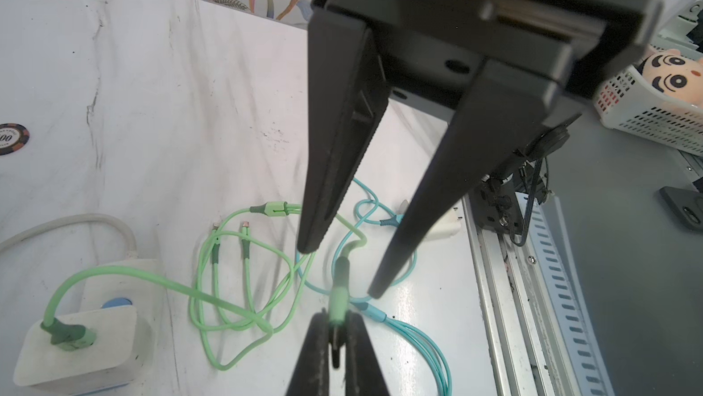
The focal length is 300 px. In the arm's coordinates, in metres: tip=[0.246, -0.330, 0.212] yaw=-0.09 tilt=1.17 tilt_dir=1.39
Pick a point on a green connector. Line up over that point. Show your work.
Green connector: pixel (339, 304)
Where the gripper would land: (287, 391)
Error right in the image ≈ -0.001 m
Error up in the image ≈ 0.007 m
Image right, in the arm's axes = (cos(yaw), sin(yaw)) = (cos(-0.09), sin(-0.09)) = (0.996, -0.090)
Image up, in the arm's axes = (-sin(yaw), cos(yaw)) = (0.090, 0.996)
Move = error right × image right + error up × image up = -0.001 × (0.996, -0.090) + 0.007 × (0.090, 0.996) = (0.000, 0.007) m
Goal = tip + move = (0.246, -0.330) + (0.000, 0.007) = (0.246, -0.323) m
Length of the move = √(0.000² + 0.007²) = 0.007 m
Lined up before the move (within 0.02 m)? 0.007 < 0.02, so yes
